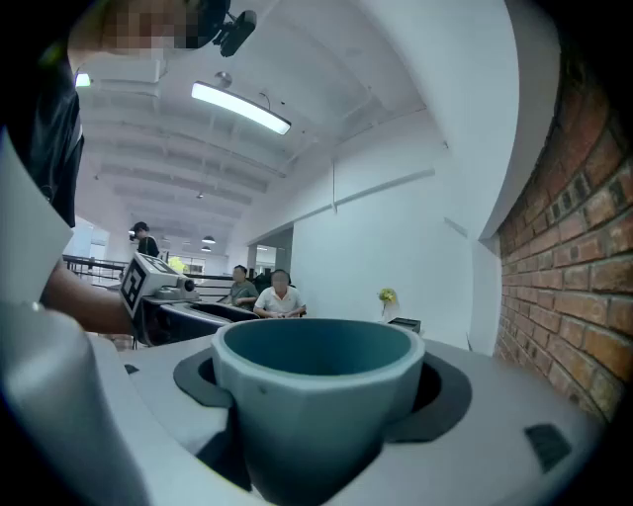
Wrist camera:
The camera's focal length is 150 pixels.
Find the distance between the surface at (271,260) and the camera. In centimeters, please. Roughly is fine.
Approximately 529cm.
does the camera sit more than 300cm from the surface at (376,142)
nope
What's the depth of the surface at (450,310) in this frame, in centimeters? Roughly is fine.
About 89cm.
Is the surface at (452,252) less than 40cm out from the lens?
nope
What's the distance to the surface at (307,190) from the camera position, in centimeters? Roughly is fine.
The depth is 236cm.
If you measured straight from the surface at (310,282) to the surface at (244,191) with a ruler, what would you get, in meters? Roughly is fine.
That's roughly 3.61m.
